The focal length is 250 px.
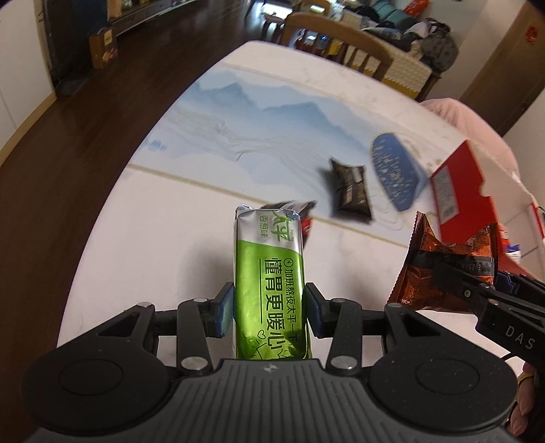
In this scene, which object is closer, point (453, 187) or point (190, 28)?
point (453, 187)

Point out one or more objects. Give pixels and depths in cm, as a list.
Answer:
- green foil bar (271, 290): 14.3 cm
- counter (164, 218): 24.4 cm

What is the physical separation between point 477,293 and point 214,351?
204 millimetres

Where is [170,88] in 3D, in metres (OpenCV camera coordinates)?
(-0.681, -0.954, 1.474)

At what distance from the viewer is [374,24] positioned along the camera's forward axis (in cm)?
175.0

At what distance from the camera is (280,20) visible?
7.497 feet

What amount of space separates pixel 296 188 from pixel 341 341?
24.5cm

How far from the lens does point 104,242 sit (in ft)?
0.71

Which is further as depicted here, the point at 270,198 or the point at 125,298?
the point at 270,198

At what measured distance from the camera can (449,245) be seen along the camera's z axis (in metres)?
0.17

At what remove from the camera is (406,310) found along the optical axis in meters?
0.09

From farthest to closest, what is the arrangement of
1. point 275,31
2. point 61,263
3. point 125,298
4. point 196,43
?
point 275,31 → point 196,43 → point 61,263 → point 125,298

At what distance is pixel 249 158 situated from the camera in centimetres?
30.7

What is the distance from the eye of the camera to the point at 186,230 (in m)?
0.24

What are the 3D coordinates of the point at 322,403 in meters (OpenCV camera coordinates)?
(0.012, 0.039, 0.046)

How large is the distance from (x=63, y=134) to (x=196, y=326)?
172.0 centimetres

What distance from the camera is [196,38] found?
1956 millimetres

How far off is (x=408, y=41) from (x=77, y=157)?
246.9cm
